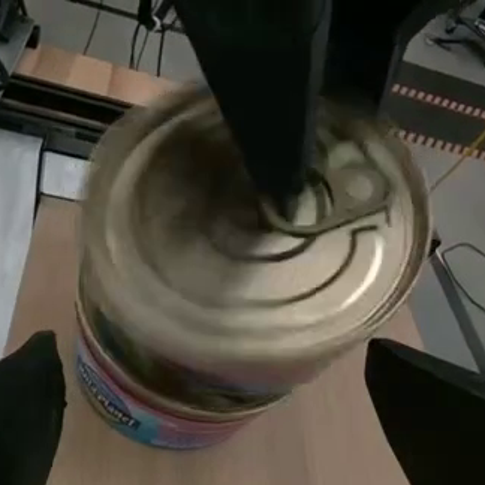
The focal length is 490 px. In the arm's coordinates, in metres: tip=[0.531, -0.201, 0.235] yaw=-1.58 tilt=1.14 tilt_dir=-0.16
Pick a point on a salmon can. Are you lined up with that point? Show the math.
Salmon can: pixel (240, 292)
Where the gripper would land if lowered straight down: (227, 355)
Error right in the picture ≈ -0.004 m
Error up in the picture ≈ 0.004 m
Picture right, in the arm's axes = (cos(yaw), sin(yaw)) = (cos(-1.58), sin(-1.58)) = (-0.009, -1.000)
Picture up, in the arm's axes = (-sin(yaw), cos(yaw)) = (1.000, -0.009)
Move = error right × picture right + error up × picture up = -0.004 × (-0.009, -1.000) + 0.004 × (1.000, -0.009) = (0.004, 0.004) m
New position = tip + move = (0.531, -0.201) + (0.004, 0.004) = (0.535, -0.197) m
Distance to move = √(0.004² + 0.004²) = 0.006 m
Lined up (within 0.02 m)? 0.006 < 0.02, so yes
